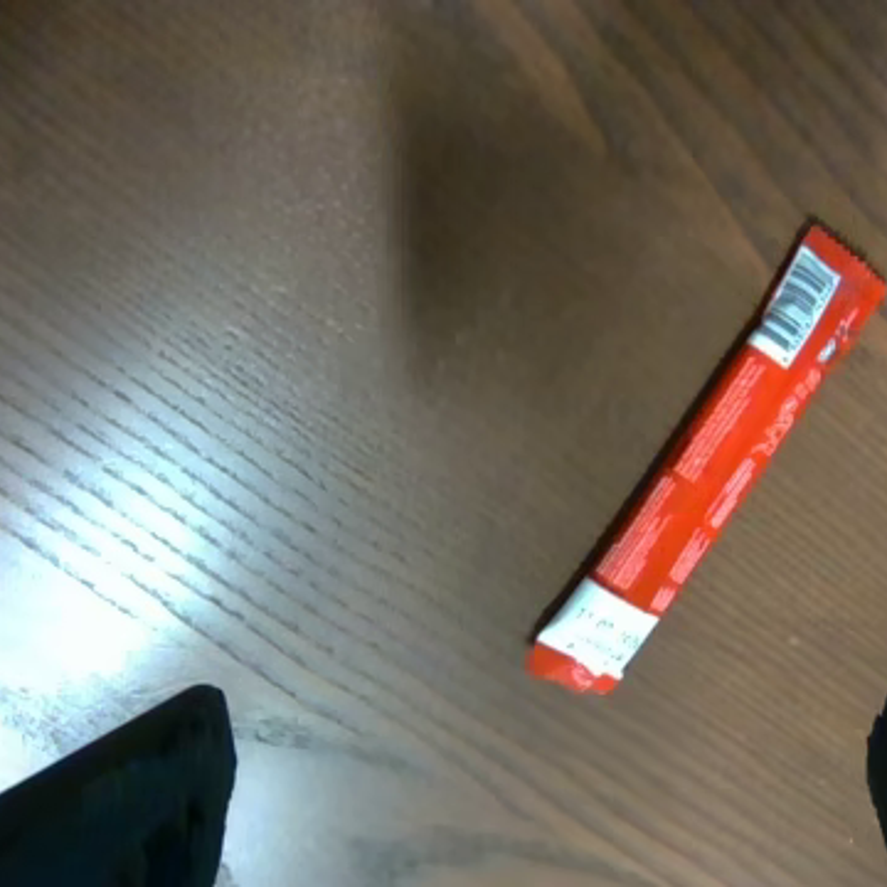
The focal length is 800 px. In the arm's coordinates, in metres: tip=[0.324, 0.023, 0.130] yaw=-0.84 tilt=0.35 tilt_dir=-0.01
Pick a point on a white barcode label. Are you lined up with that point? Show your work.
White barcode label: at (799, 304)
Spot straight below the gripper: (420, 465)
Offset right in the picture ≈ 0.109 m
Offset up in the picture ≈ 0.046 m
Picture right, in the arm's axes = (cos(yaw), sin(yaw)) = (cos(-0.84), sin(-0.84)) = (0.667, -0.745)
Picture up, in the arm's axes = (-sin(yaw), cos(yaw)) = (0.745, 0.667)
Move = offset right · picture right + offset up · picture up = 0.109 · (0.667, -0.745) + 0.046 · (0.745, 0.667) = (0.107, -0.051) m
Goal = tip + move = (0.324, 0.023) + (0.107, -0.051) = (0.431, -0.028) m
Length of the move = √(0.107² + (-0.051)²) = 0.119 m
Lined up (within 0.02 m)? 0.119 ≥ 0.02, so no
